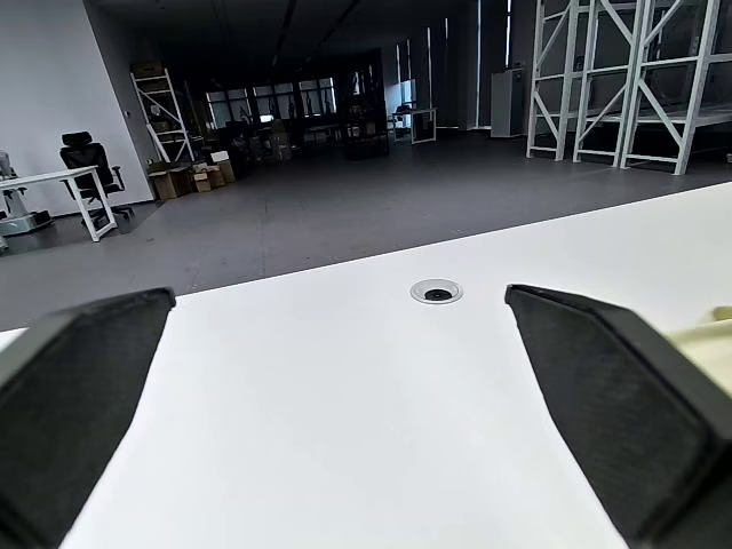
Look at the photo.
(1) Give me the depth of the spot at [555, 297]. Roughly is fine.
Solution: ~8cm
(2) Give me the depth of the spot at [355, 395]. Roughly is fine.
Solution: ~29cm
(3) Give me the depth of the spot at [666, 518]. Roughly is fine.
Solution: ~5cm
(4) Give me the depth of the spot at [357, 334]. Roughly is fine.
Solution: ~38cm
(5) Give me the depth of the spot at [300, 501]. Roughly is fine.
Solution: ~21cm
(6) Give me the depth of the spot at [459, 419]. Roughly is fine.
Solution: ~26cm
